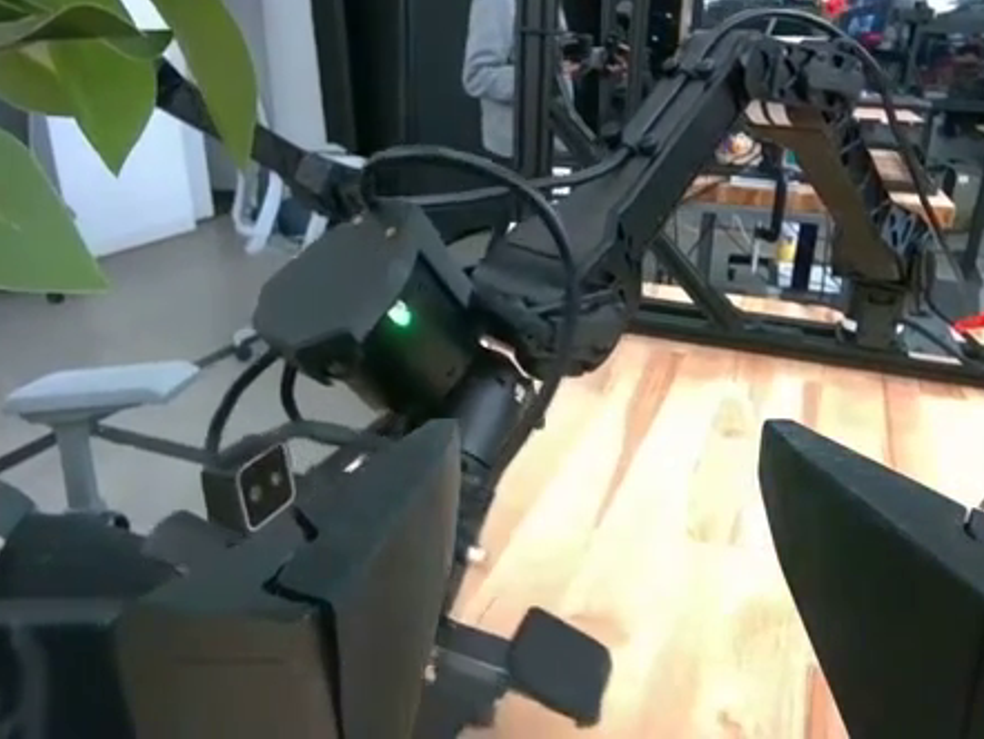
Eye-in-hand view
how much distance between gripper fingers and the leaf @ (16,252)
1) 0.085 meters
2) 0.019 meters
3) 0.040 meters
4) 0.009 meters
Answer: 1
